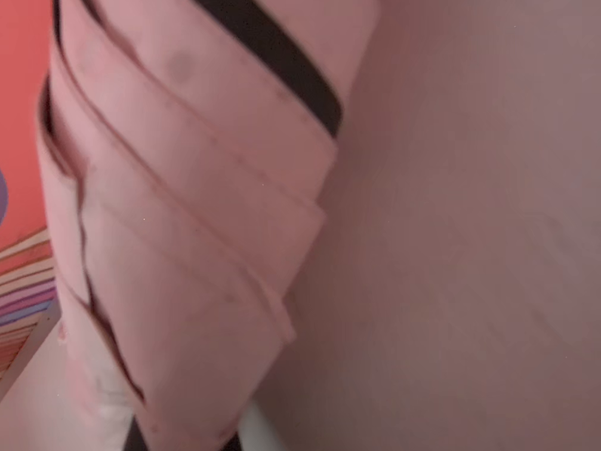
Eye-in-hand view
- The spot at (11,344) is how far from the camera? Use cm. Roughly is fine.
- 31cm.
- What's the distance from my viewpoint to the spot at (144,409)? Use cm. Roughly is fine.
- 7cm.
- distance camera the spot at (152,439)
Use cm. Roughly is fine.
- 7cm.
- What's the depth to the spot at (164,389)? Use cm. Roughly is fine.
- 7cm.
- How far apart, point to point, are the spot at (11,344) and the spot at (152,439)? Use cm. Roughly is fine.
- 33cm.
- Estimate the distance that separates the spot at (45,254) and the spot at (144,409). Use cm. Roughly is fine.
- 19cm.
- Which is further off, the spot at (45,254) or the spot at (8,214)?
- The spot at (45,254).
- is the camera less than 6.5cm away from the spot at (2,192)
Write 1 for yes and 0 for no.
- 0
